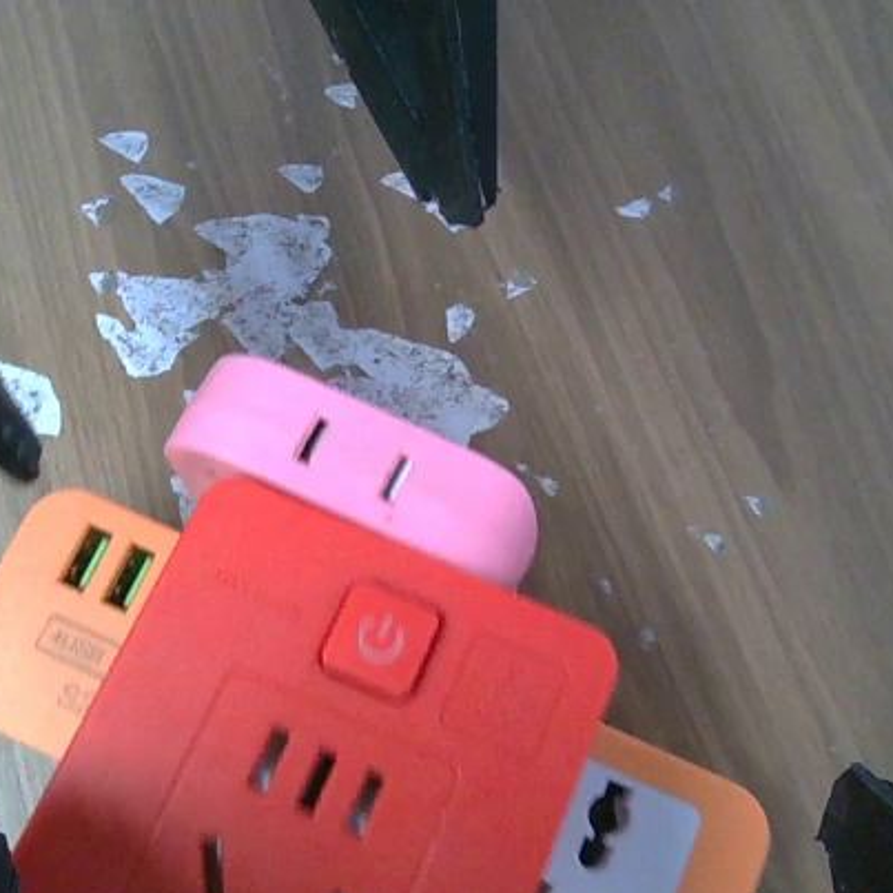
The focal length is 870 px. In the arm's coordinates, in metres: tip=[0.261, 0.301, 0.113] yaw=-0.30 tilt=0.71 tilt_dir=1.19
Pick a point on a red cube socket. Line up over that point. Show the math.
Red cube socket: pixel (304, 803)
Spot straight below the gripper: (413, 827)
Offset right in the image ≈ -0.013 m
Offset up in the image ≈ 0.003 m
Image right, in the arm's axes = (cos(yaw), sin(yaw)) = (cos(-0.30), sin(-0.30)) = (0.955, -0.296)
Image up, in the arm's axes = (-sin(yaw), cos(yaw)) = (0.296, 0.955)
Move = offset right × image right + offset up × image up = -0.013 × (0.955, -0.296) + 0.003 × (0.296, 0.955) = (-0.012, 0.007) m
New position = tip + move = (0.261, 0.301) + (-0.012, 0.007) = (0.249, 0.308) m
Distance to move = √((-0.012)² + 0.007²) = 0.014 m
Lined up before moving (within 0.02 m)? 0.014 < 0.02, so yes
